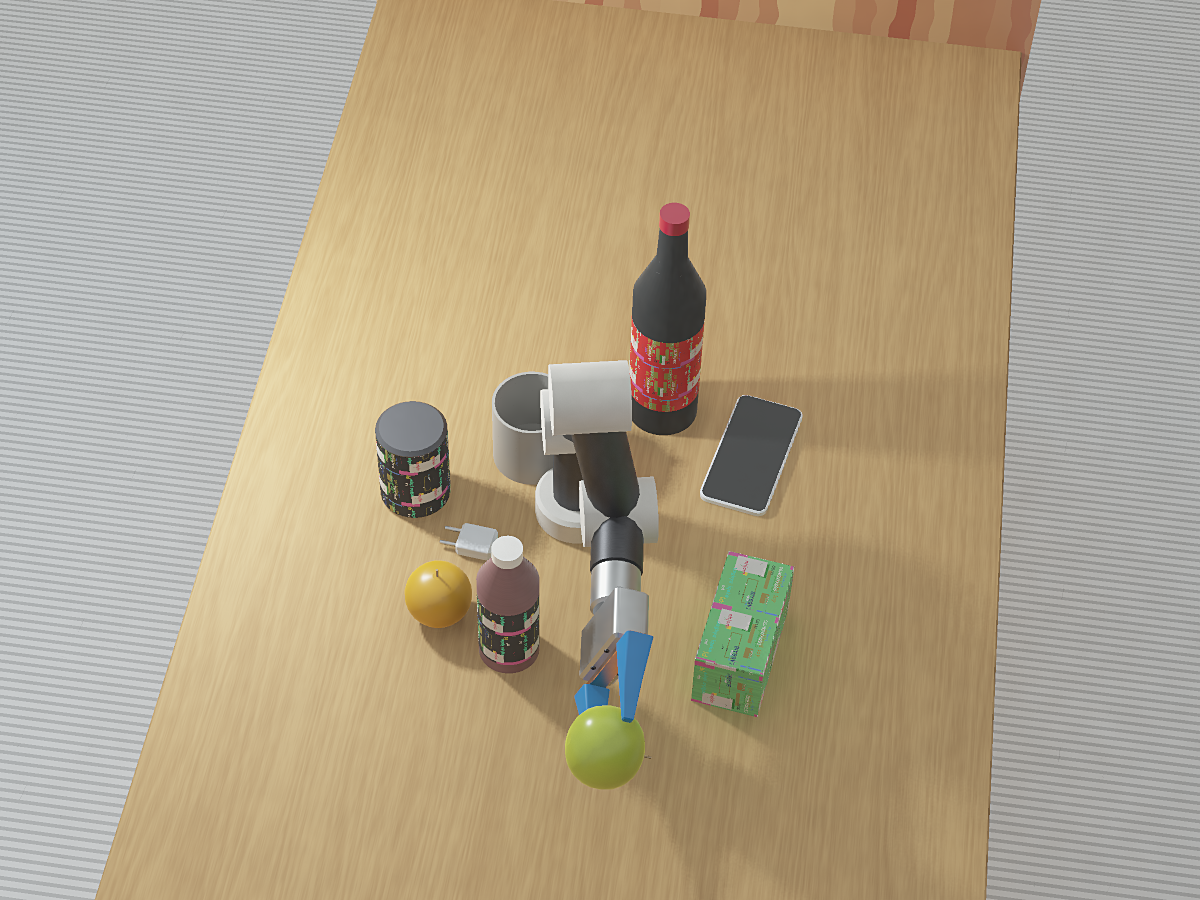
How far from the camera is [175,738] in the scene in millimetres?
2234

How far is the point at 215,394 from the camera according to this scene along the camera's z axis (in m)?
3.41

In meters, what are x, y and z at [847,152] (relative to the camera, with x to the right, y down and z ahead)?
(0.298, -0.359, 2.769)

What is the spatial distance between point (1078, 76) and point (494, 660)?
203.7 cm

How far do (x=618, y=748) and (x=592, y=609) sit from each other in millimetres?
171

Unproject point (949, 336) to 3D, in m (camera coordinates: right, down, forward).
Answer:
(0.393, -0.128, 2.585)

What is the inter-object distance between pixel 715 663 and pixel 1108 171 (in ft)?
5.97

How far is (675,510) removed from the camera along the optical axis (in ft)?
7.95

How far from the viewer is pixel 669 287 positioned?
2.33 metres

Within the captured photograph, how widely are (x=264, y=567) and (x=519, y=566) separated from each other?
1.056ft

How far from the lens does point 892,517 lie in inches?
95.34

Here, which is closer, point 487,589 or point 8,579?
point 487,589

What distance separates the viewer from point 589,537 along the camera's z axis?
87.71 inches

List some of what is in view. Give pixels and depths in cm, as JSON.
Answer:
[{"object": "box", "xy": [742, 634], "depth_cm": 223.3}]

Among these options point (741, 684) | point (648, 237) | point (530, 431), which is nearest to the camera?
point (741, 684)

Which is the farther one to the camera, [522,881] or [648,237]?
[648,237]

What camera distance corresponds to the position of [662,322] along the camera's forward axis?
2.35 m

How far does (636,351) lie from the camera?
240.6 centimetres
